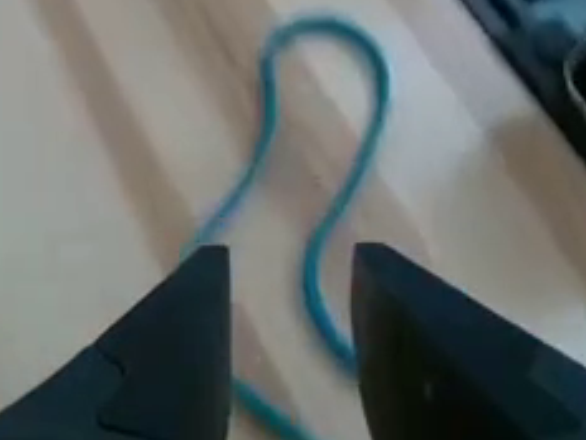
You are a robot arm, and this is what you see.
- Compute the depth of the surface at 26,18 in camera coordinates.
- ~16.6 cm
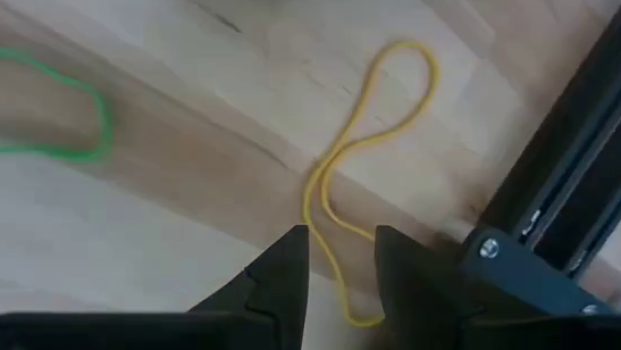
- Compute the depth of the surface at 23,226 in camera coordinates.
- ~11.4 cm
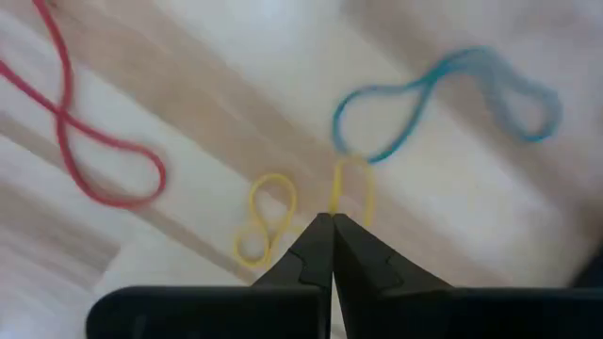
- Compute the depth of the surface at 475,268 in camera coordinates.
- ~18.0 cm
